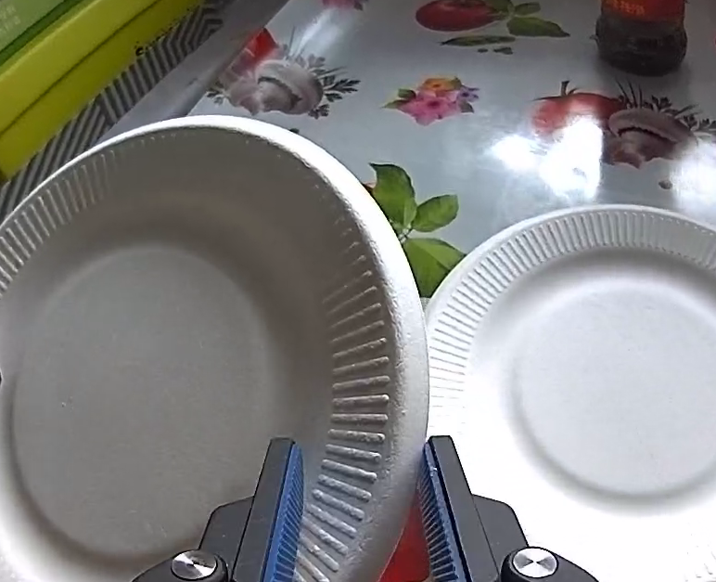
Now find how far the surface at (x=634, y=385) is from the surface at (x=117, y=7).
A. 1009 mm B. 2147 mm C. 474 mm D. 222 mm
C.
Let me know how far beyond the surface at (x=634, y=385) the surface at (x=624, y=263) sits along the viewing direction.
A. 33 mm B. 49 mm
A.
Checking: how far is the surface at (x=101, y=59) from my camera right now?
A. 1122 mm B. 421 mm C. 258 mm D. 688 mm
B.
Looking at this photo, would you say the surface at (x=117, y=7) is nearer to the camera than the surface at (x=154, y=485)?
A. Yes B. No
B.
